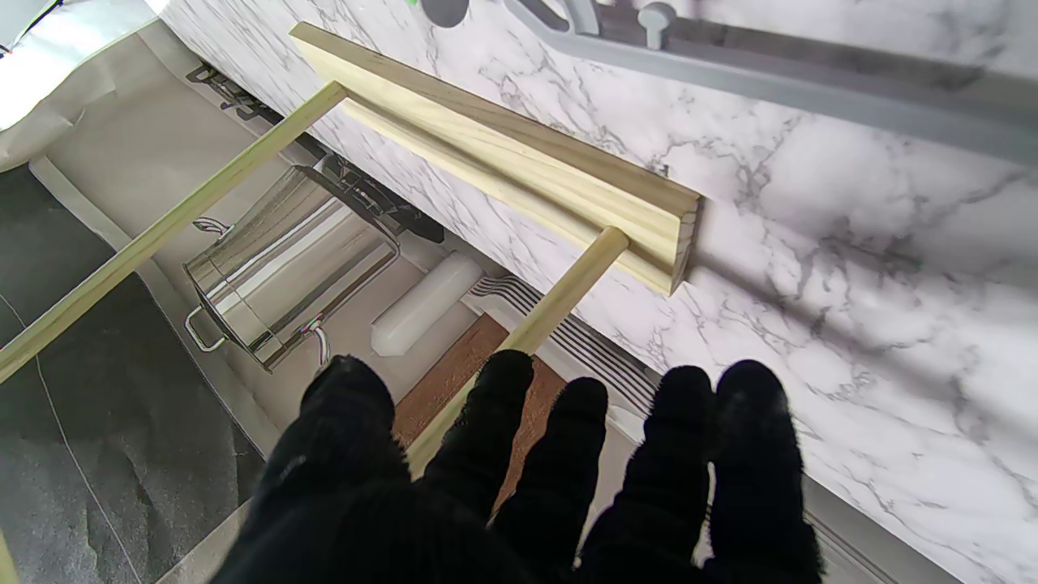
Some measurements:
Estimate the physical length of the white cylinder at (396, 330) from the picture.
162 millimetres.

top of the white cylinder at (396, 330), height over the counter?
155 millimetres.

